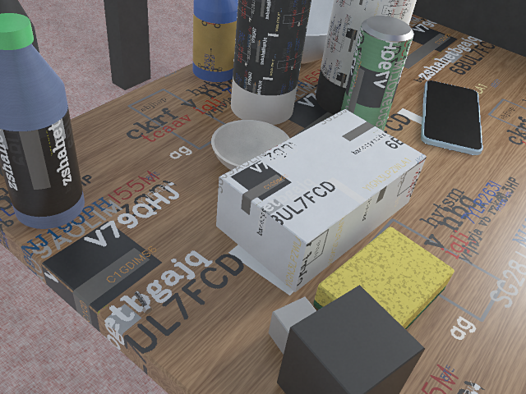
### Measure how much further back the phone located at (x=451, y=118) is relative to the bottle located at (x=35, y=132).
10.0 in

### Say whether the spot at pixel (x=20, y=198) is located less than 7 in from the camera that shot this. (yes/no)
no

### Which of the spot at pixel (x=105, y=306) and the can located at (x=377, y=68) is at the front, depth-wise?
the spot at pixel (x=105, y=306)

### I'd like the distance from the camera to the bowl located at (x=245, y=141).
22.5 in

